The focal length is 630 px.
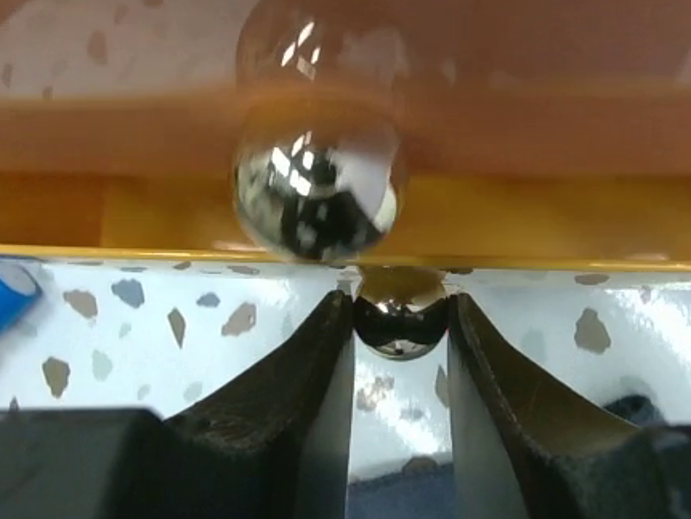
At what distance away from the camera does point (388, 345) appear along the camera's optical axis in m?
0.140

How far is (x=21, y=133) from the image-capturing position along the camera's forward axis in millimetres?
108

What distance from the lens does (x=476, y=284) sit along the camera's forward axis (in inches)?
11.07

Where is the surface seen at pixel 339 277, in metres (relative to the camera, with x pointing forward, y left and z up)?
(0.296, 0.002, -0.008)

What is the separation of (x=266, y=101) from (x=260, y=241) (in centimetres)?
1.8

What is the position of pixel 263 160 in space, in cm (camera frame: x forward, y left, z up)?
(7.5, 0.9, 1.2)

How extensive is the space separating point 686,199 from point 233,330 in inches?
8.34

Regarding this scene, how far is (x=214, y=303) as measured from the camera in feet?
1.022

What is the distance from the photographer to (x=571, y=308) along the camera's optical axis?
27.0 centimetres

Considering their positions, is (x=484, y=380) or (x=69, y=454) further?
(x=484, y=380)

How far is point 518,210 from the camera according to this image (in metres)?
0.172

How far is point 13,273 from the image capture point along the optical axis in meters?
0.321

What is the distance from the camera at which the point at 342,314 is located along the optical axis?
0.128m

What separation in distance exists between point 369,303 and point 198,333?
0.193m

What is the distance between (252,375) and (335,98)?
0.144 ft

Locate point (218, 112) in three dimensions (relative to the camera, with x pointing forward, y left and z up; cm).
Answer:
(8.9, 1.8, 2.1)

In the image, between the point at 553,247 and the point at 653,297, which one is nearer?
the point at 553,247

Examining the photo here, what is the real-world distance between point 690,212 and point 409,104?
11.9cm

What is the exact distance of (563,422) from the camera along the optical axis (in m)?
0.074

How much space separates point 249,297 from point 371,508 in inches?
4.36

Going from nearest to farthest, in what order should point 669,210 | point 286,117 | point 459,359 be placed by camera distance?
1. point 286,117
2. point 459,359
3. point 669,210

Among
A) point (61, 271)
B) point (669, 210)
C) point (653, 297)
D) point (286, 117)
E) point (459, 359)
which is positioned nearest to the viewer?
point (286, 117)

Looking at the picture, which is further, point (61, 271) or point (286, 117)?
point (61, 271)
